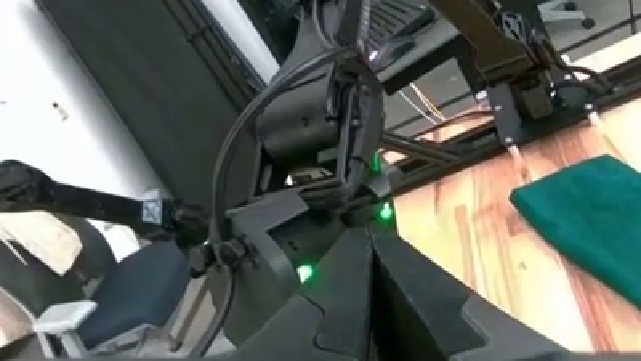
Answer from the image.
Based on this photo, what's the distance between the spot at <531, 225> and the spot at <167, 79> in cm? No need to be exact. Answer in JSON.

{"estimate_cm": 291}

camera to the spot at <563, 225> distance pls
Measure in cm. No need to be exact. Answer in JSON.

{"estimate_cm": 53}

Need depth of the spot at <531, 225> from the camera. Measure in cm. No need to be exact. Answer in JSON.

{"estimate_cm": 57}

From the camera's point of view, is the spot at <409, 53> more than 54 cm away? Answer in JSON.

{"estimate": true}

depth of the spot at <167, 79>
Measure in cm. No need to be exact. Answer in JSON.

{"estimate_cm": 315}

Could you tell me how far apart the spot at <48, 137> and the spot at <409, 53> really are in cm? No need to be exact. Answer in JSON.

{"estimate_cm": 245}

